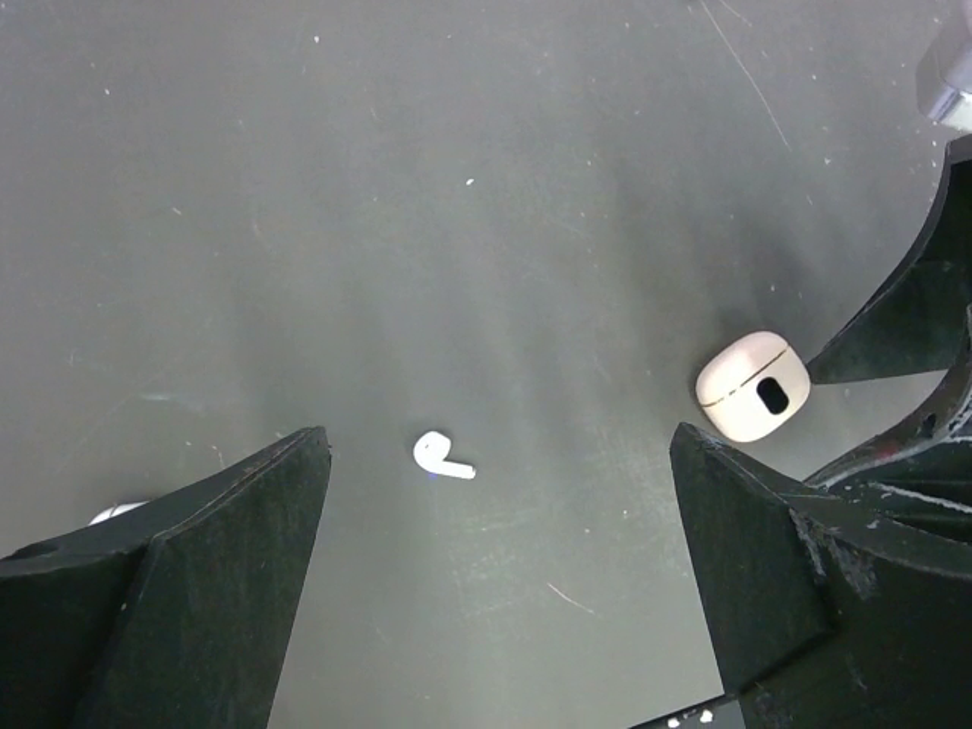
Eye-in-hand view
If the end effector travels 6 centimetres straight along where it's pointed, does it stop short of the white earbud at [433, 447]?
yep

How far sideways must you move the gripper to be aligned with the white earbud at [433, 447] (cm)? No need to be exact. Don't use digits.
left three centimetres

